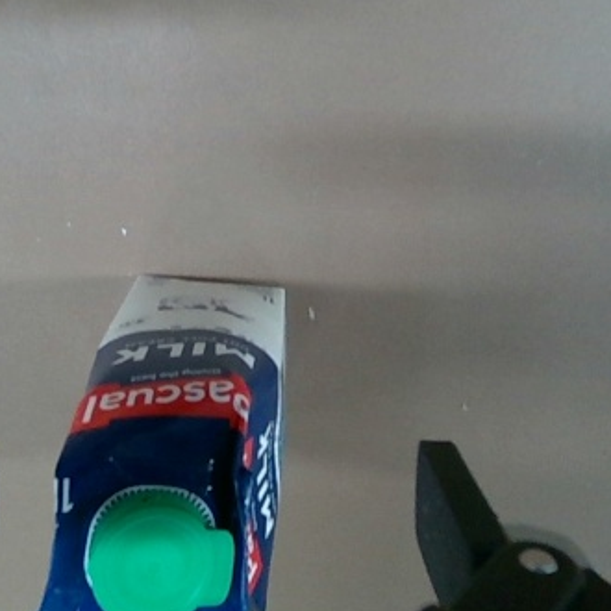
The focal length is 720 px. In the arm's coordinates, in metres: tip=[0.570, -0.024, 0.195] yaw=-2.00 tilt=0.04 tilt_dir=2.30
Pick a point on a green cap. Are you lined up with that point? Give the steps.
Green cap: at (147, 569)
Going straight down, the gripper lands at: (211, 444)
Offset right in the picture ≈ -0.015 m
Offset up in the picture ≈ -0.023 m
Picture right, in the arm's axes = (cos(yaw), sin(yaw)) = (cos(-2.00), sin(-2.00)) = (-0.416, -0.909)
Picture up, in the arm's axes = (-sin(yaw), cos(yaw)) = (0.909, -0.416)
Move = offset right × picture right + offset up × picture up = -0.015 × (-0.416, -0.909) + (-0.023) × (0.909, -0.416) = (-0.015, 0.023) m
Target = tip + move = (0.570, -0.024) + (-0.015, 0.023) = (0.555, -0.001) m
Distance to move = √((-0.015)² + 0.023²) = 0.027 m
Lined up (within 0.02 m)? 0.027 ≥ 0.02, so no
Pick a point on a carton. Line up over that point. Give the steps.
Carton: at (169, 498)
Going straight down, the gripper lands at: (211, 444)
Offset right in the picture ≈ -0.010 m
Offset up in the picture ≈ -0.008 m
Picture right, in the arm's axes = (cos(yaw), sin(yaw)) = (cos(-2.00), sin(-2.00)) = (-0.416, -0.909)
Picture up, in the arm's axes = (-sin(yaw), cos(yaw)) = (0.909, -0.416)
Move = offset right × picture right + offset up × picture up = -0.010 × (-0.416, -0.909) + (-0.008) × (0.909, -0.416) = (-0.003, 0.012) m
Target = tip + move = (0.570, -0.024) + (-0.003, 0.012) = (0.567, -0.012) m
Distance to move = √((-0.003)² + 0.012²) = 0.012 m
Lined up before moving (within 0.02 m)? 0.012 < 0.02, so yes
